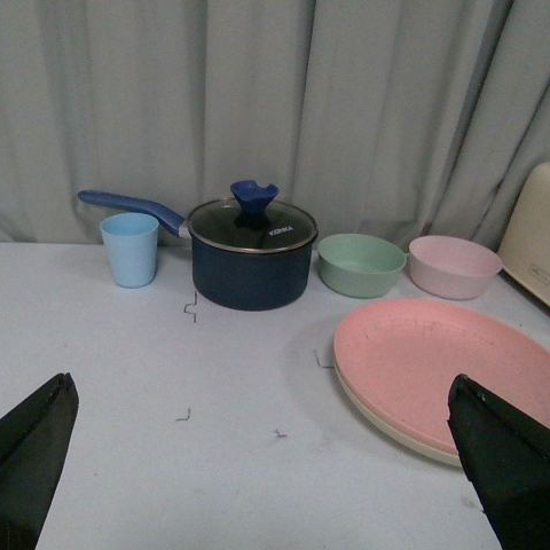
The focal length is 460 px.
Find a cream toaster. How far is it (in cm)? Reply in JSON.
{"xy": [539, 249], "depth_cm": 60.2}
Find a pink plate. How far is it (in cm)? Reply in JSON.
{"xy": [401, 350], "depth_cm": 50.8}
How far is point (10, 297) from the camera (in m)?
0.602
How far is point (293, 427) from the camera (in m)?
0.421
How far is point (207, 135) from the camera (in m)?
0.606
